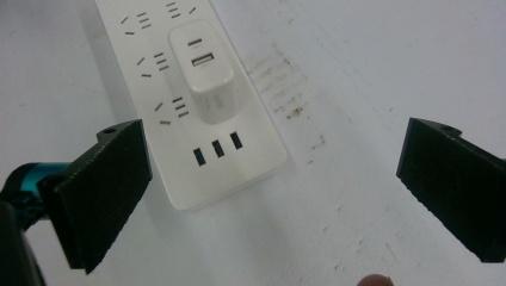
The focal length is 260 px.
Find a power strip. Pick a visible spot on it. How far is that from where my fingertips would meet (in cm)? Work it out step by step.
Where the fingertips would meet: pixel (273, 157), depth ~ 11.2 cm
Power strip: pixel (216, 145), depth ~ 18.3 cm
Ahead = object depth - fingertip depth = 18.3 - 11.2 = 7.1 cm
Right of the fingertips ~ -3.4 cm
Down from the fingertips ~ -0.4 cm
Straight-line distance = sqrt(ahead**2 + right**2 + down**2) = sqrt(7.1**2 + (-3.4)**2 + (-0.4)**2) = 7.9 cm
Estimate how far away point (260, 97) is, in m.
0.226
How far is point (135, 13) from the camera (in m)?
0.211
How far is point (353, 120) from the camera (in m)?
0.222
